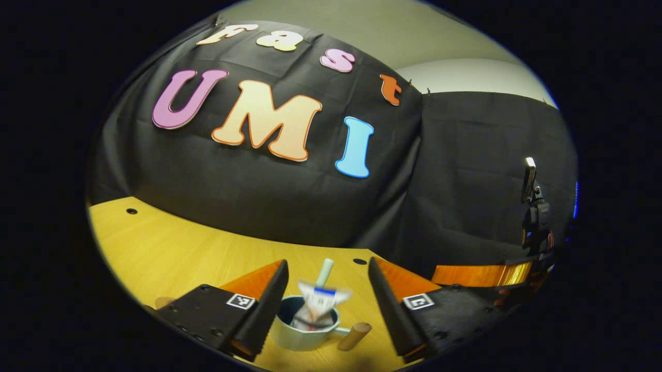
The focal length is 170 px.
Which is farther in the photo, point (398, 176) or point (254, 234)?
point (398, 176)

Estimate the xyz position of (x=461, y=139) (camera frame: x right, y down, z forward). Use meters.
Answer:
(0.611, -0.267, 0.561)

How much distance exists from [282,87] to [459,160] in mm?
826

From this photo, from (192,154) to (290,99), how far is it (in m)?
0.430

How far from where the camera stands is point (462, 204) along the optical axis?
1.704 feet

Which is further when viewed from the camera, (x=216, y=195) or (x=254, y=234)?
(x=254, y=234)

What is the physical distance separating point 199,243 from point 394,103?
1085 millimetres

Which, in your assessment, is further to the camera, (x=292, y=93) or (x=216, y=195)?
(x=292, y=93)

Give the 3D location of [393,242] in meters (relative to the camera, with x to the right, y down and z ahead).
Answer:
(0.308, 0.296, 0.739)

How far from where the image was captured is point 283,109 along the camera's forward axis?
1.730ft

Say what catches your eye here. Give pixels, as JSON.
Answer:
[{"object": "counter", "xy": [170, 253]}, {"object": "toothpaste", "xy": [316, 307]}, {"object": "cup", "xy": [303, 335]}, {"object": "toothbrush", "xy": [325, 273]}]

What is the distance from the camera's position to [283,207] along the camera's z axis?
57.3cm

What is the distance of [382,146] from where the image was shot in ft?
2.348

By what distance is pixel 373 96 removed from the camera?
27.10 inches

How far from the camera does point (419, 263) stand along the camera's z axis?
0.585 meters

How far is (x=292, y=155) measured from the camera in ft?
1.856

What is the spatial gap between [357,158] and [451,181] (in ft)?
1.429

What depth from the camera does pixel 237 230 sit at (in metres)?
0.516
